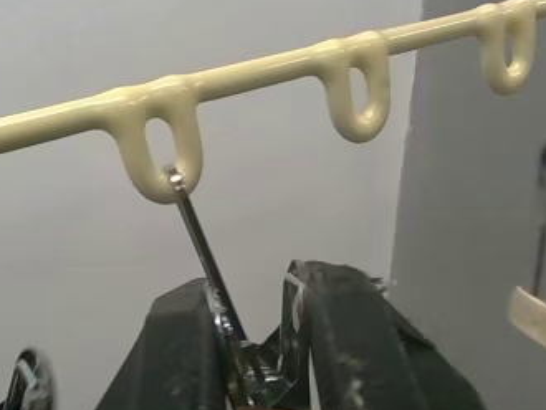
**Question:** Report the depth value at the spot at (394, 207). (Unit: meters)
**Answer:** I'd estimate 0.934 meters.

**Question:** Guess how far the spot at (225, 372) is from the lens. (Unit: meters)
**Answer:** 0.089 meters or so.

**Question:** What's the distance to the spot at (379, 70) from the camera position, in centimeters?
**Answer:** The depth is 15.1 centimeters.

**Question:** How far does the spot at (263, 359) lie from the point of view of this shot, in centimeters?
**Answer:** Depth: 10.2 centimeters.

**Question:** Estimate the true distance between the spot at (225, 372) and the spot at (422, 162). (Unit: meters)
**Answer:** My estimate is 0.786 meters.

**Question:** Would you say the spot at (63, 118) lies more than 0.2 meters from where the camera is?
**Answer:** No.

